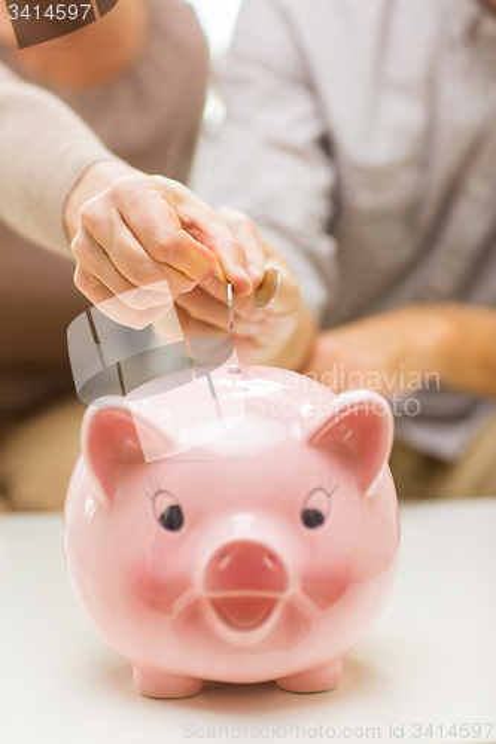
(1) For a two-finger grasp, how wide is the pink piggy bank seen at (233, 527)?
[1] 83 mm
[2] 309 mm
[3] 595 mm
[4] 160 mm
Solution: 4
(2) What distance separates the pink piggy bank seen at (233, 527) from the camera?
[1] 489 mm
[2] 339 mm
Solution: 1
